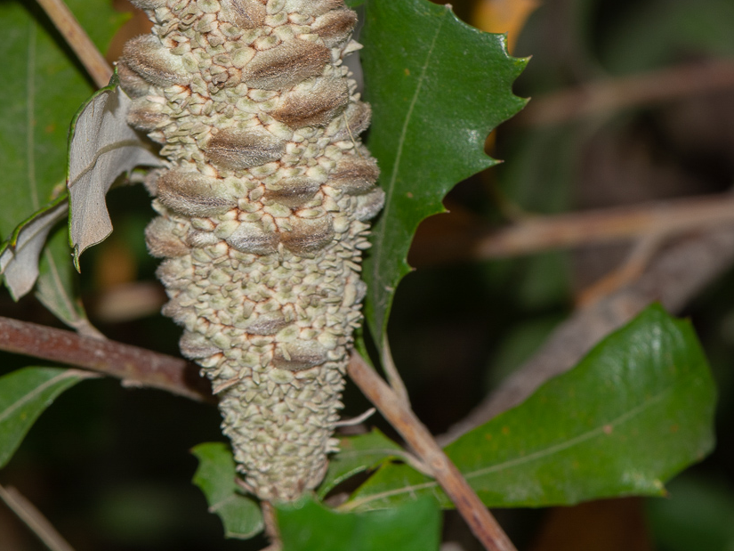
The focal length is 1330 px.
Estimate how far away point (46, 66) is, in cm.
22.9
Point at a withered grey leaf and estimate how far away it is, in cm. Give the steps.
Location: (100, 165)
Opposite edges: (76, 267), (115, 85)
Apparent size = sqrt((115 - 76)^2 + (267 - 85)^2) = 186 px
Actual size ≈ 2.7 cm
Distance = focal length * actual size / apparent size = 1330 * 2.7 / 186 = 19.3 cm
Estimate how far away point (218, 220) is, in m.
0.190
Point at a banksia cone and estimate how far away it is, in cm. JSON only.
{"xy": [254, 168], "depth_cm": 18.9}
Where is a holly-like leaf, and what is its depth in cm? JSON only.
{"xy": [29, 78], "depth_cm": 22.9}
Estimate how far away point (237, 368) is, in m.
0.195
